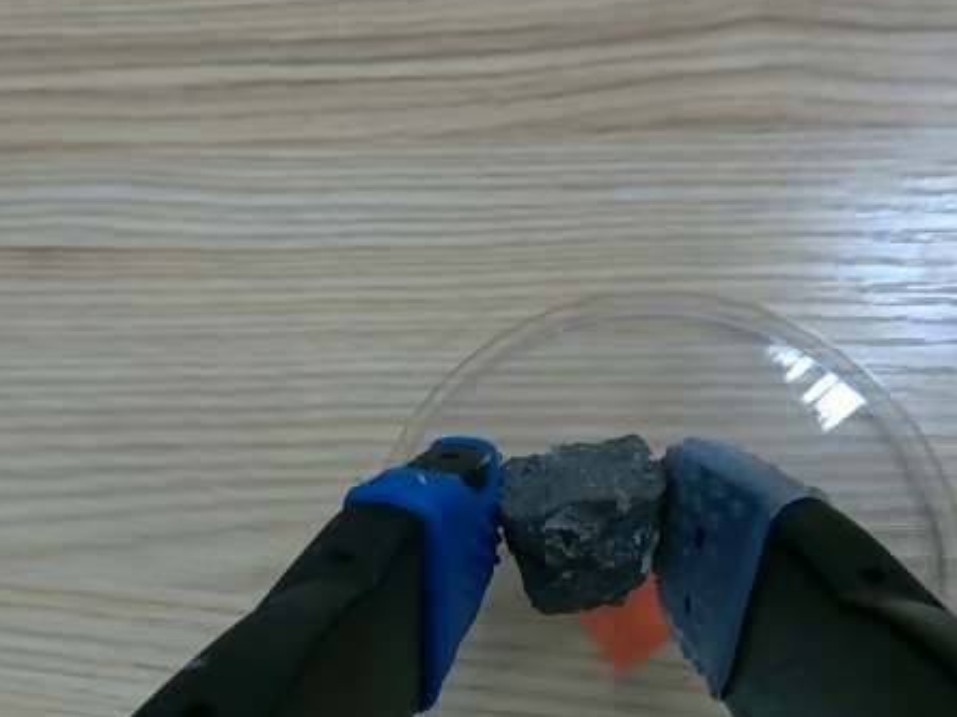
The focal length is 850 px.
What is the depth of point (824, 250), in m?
0.142
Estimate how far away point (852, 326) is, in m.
0.140
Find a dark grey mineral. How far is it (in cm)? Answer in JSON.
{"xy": [578, 504], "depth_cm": 12.7}
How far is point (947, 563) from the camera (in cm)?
13.3
